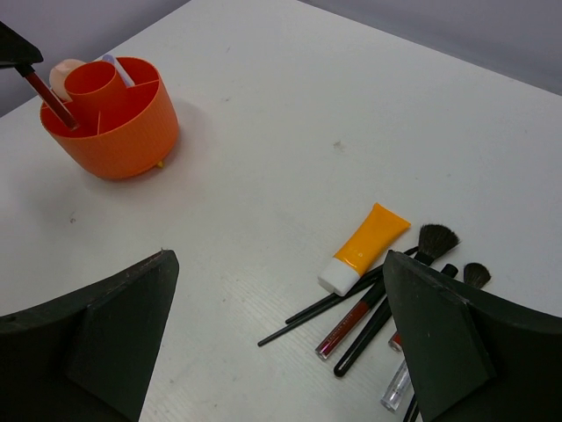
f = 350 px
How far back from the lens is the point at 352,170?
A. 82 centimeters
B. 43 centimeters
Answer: B.
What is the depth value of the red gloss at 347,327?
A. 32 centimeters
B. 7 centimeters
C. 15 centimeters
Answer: A.
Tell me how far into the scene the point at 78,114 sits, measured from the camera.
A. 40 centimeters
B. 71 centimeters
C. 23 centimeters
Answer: A.
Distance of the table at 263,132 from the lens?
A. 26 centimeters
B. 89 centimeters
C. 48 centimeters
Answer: C.
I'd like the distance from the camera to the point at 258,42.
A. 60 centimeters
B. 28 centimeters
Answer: A.
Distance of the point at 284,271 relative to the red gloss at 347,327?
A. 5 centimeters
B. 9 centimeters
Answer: B.
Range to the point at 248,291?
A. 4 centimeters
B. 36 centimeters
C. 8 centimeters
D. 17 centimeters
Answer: B.
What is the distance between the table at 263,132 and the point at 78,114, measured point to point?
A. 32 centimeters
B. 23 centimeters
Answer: B.
